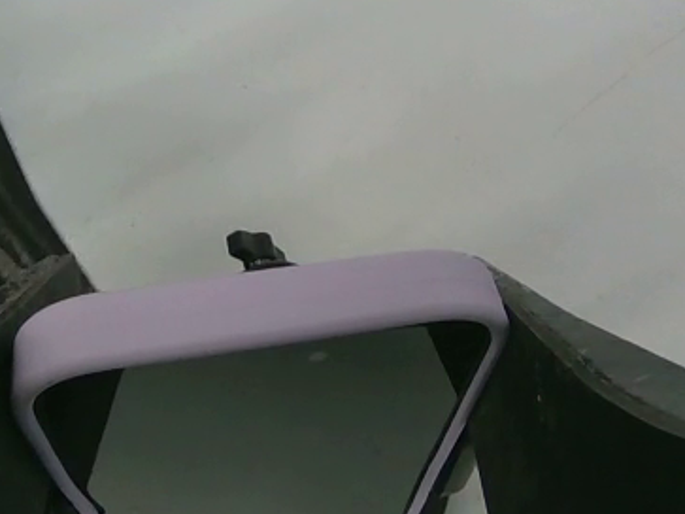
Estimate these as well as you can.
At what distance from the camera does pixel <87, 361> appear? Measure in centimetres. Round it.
roughly 9 cm
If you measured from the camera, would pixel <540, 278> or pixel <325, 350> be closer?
pixel <325, 350>
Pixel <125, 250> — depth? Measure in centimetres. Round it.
roughly 40 cm
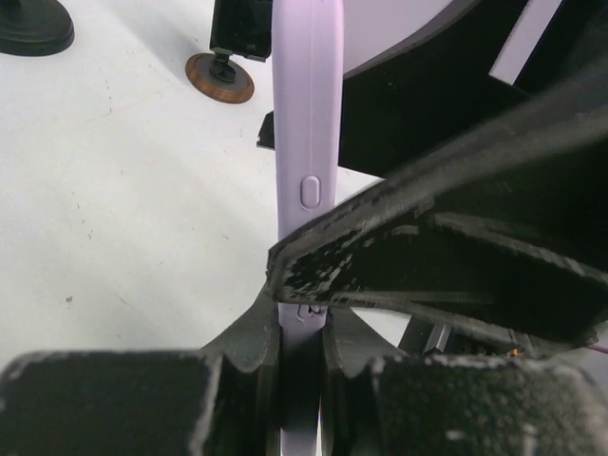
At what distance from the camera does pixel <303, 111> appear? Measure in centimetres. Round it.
roughly 7 cm
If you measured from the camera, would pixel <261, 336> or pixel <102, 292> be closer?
pixel <261, 336>
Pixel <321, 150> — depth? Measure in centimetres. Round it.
roughly 7 cm
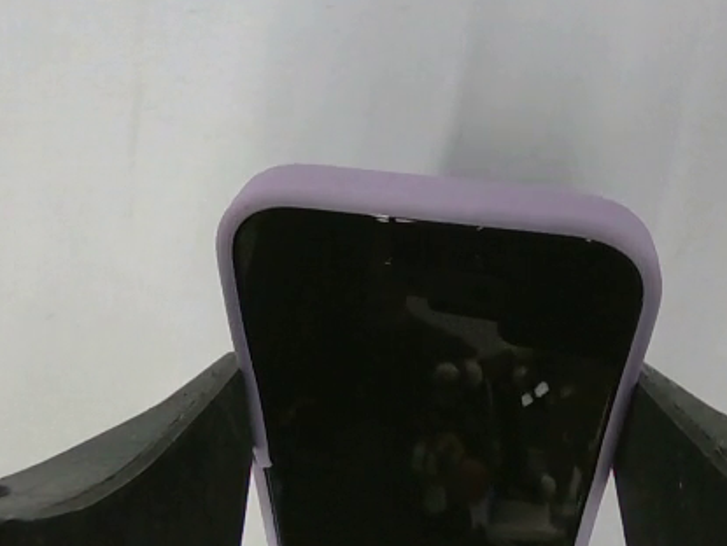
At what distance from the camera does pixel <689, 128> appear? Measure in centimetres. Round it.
roughly 23 cm
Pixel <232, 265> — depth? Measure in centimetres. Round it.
roughly 12 cm
